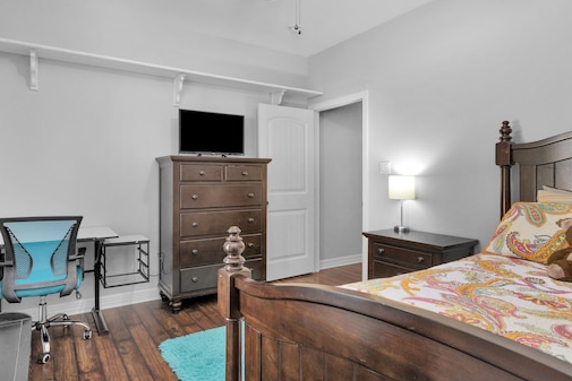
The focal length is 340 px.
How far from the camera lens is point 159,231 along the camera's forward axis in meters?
3.44

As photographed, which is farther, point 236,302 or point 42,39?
point 42,39

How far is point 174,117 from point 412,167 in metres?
2.43

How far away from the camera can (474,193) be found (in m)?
2.90

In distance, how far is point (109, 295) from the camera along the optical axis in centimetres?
318

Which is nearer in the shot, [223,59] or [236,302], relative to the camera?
[236,302]

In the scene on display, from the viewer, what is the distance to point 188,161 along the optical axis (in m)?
3.06

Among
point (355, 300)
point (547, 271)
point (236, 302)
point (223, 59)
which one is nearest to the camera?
point (355, 300)

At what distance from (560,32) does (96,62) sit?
3.60 m

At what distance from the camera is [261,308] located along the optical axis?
110cm

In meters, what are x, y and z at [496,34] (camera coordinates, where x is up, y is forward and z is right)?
(1.19, 2.76, 1.60)

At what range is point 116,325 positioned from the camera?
2780 mm

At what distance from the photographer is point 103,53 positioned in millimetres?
3132

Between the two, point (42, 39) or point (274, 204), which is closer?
point (42, 39)

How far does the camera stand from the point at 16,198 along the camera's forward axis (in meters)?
2.75

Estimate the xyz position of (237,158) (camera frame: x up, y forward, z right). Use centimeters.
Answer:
(31, 335, -49)

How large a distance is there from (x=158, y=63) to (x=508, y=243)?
3.32m

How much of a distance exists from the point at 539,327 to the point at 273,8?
10.2 feet

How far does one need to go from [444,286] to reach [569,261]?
2.03ft

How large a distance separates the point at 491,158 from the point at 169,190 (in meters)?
2.69

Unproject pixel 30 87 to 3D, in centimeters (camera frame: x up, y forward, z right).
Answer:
(89, 281, -223)

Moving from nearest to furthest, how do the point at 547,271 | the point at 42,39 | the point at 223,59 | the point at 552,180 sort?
the point at 547,271
the point at 552,180
the point at 42,39
the point at 223,59

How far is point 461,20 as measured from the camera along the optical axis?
298 centimetres
